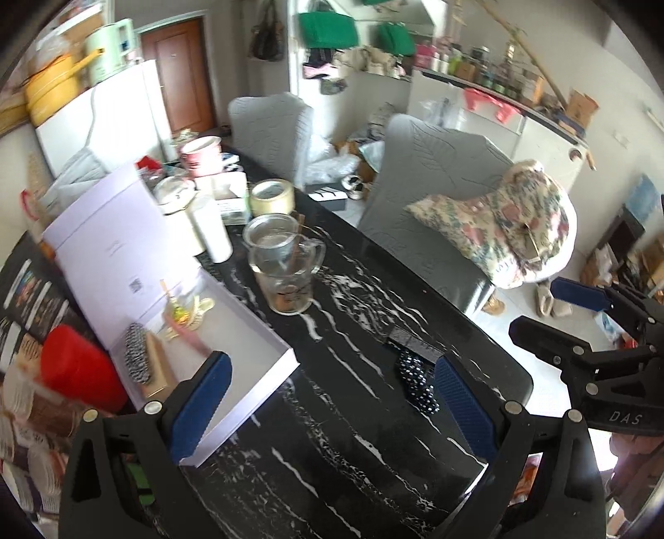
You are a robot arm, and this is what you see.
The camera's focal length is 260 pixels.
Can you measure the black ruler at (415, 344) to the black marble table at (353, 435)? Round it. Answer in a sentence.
Taking depth into account, the black ruler at (415, 344) and the black marble table at (353, 435) are 16 centimeters apart.
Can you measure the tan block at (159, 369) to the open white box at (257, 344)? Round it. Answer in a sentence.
Taking depth into account, the tan block at (159, 369) and the open white box at (257, 344) are 16 centimeters apart.
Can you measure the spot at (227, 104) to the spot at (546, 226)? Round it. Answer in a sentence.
Taking depth into account, the spot at (227, 104) and the spot at (546, 226) are 367 centimeters apart.
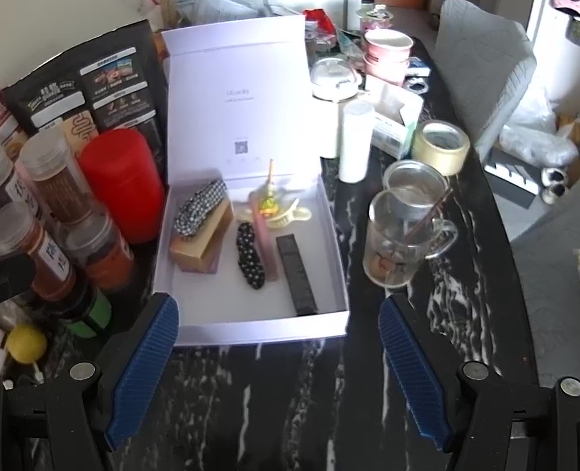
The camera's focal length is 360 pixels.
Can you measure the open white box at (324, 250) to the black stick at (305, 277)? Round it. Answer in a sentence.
Taking depth into account, the open white box at (324, 250) and the black stick at (305, 277) are 6 centimeters apart.
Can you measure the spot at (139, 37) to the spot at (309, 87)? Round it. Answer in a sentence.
Taking depth into account, the spot at (139, 37) and the spot at (309, 87) are 27 centimeters apart.
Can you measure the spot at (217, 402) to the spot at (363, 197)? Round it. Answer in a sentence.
Taking depth into account, the spot at (217, 402) and the spot at (363, 197) are 37 centimeters apart.
